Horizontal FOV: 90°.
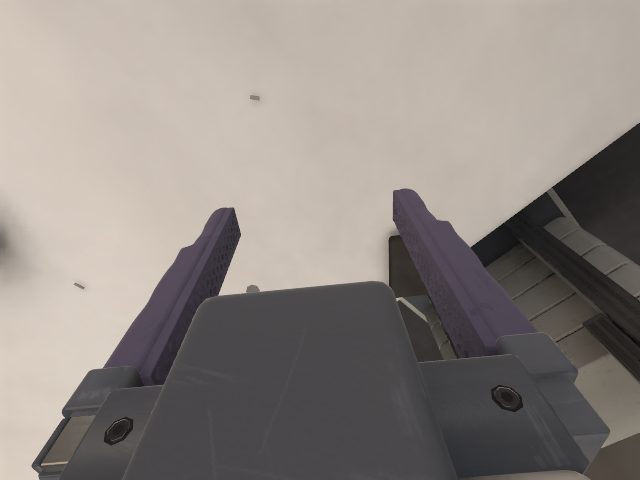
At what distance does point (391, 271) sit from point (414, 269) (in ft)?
0.086

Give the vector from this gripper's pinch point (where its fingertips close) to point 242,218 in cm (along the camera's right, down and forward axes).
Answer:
(-8.1, -0.9, 18.0)

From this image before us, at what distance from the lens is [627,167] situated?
110.3cm

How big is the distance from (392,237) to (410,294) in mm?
82

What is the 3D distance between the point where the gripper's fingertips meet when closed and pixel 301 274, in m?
0.227

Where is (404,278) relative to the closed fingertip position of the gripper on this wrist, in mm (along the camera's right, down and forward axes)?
(102, 59, 208)

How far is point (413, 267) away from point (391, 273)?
0.026m

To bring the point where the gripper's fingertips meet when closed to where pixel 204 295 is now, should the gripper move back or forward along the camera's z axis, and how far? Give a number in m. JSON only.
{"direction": "back", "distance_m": 0.052}

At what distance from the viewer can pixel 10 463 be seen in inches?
23.11

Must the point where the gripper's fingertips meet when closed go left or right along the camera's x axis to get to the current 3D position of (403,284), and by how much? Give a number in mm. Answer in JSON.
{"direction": "right", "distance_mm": 102}

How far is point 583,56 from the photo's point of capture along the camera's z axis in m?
0.277

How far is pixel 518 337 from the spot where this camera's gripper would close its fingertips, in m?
0.111

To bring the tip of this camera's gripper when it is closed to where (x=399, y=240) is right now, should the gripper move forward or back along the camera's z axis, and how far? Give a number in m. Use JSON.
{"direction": "forward", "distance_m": 0.184}

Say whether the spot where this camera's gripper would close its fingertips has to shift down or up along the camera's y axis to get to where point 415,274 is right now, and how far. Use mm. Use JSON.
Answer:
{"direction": "down", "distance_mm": 54}

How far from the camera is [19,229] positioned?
34.8 centimetres

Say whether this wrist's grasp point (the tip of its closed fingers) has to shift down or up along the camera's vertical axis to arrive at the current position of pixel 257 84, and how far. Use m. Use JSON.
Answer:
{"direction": "up", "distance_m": 0.123}

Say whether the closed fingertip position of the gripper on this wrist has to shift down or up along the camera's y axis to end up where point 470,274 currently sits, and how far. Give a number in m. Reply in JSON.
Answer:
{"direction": "down", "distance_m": 0.025}

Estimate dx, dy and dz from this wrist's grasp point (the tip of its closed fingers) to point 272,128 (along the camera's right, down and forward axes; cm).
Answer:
(-4.2, -9.0, 13.3)

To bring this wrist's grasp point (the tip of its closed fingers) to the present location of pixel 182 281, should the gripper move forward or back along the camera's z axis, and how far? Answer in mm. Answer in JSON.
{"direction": "back", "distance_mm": 57}

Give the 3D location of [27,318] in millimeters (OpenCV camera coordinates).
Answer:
(-375, 101, 412)
